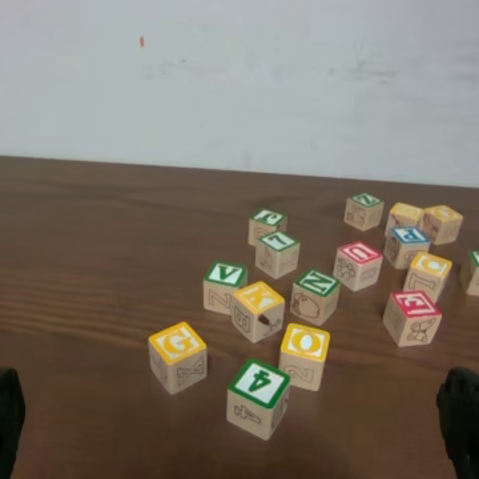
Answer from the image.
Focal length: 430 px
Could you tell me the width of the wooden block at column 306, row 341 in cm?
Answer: 2.8 centimetres.
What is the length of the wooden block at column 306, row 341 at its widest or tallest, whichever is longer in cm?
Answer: 4.0 centimetres.
